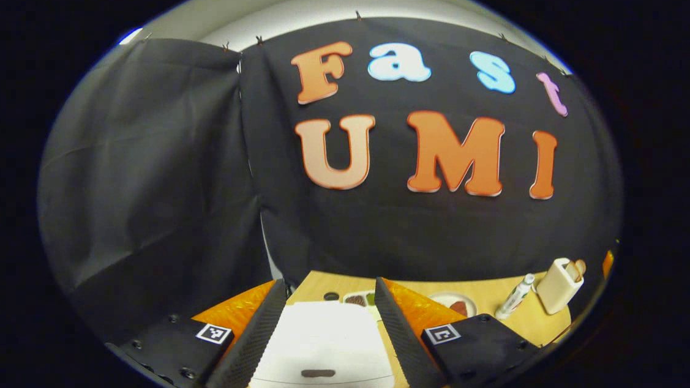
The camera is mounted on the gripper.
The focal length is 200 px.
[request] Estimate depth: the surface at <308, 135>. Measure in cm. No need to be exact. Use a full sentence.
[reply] The distance from the camera to the surface at <308, 135> is 79 centimeters.
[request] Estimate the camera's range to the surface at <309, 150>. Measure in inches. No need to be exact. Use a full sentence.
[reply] The surface at <309, 150> is at a depth of 32 inches.
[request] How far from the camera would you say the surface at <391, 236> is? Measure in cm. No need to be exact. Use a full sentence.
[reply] The camera is separated from the surface at <391, 236> by 75 centimeters.
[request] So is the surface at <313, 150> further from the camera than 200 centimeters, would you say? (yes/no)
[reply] no
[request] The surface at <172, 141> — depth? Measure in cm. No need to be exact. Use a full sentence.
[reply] In this image, the depth of the surface at <172, 141> is roughly 49 centimeters.
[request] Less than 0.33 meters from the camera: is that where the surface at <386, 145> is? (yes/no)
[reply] no
